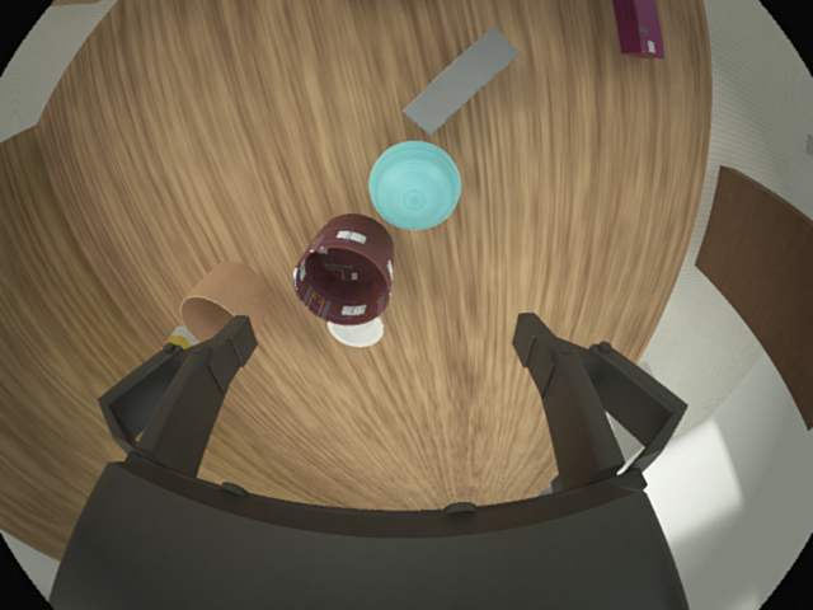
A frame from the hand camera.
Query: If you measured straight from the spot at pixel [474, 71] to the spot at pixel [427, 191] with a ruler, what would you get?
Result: 7 cm
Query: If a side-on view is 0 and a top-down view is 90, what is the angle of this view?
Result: 50 deg
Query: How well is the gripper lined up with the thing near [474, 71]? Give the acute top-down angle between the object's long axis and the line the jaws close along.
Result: 48 deg
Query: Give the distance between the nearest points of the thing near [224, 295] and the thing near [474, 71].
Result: 18 cm
